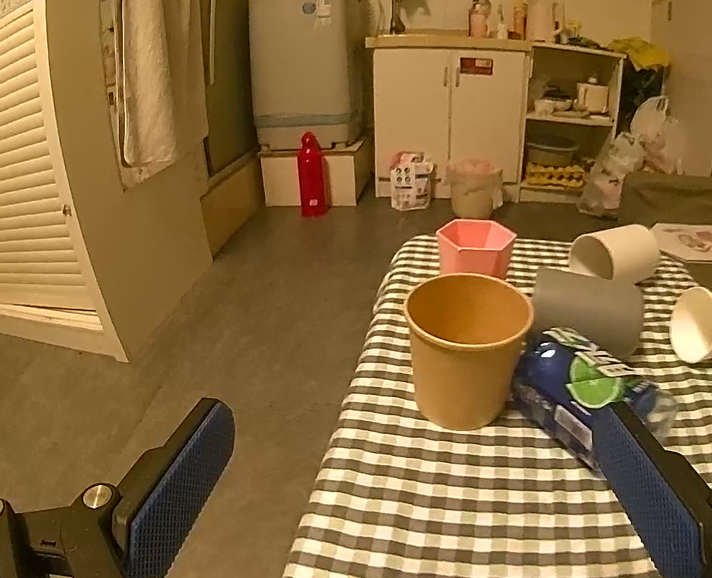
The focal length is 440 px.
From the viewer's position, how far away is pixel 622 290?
32.5 centimetres

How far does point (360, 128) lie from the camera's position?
2039mm

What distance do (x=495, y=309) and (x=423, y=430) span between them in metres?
0.106

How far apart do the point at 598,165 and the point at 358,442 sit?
2.149 meters

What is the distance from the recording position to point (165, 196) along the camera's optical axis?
132.4cm

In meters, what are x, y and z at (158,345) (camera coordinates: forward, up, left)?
(1.239, -0.173, 0.608)

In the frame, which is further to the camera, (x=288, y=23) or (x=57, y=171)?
(x=288, y=23)

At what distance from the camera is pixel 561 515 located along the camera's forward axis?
0.748 ft

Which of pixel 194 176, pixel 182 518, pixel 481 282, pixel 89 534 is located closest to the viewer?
pixel 89 534

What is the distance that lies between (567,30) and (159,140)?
199.4 centimetres

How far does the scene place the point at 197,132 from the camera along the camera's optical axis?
1.408 m

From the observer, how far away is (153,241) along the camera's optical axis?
50.55 inches

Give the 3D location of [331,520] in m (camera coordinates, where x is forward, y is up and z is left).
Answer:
(0.245, -0.144, 0.019)

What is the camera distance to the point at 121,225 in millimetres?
1118

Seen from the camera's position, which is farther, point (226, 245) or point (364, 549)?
point (226, 245)

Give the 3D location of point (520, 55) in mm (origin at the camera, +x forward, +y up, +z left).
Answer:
(1664, 1061, -714)

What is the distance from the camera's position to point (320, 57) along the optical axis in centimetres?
173.1

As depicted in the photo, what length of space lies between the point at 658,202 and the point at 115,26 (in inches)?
63.65

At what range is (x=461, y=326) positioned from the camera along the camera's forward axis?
333mm

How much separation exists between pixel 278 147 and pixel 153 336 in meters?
1.127

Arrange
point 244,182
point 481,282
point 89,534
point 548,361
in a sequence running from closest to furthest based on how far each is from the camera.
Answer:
1. point 89,534
2. point 548,361
3. point 481,282
4. point 244,182

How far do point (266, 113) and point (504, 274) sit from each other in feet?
6.048

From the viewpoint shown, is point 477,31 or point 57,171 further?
point 477,31
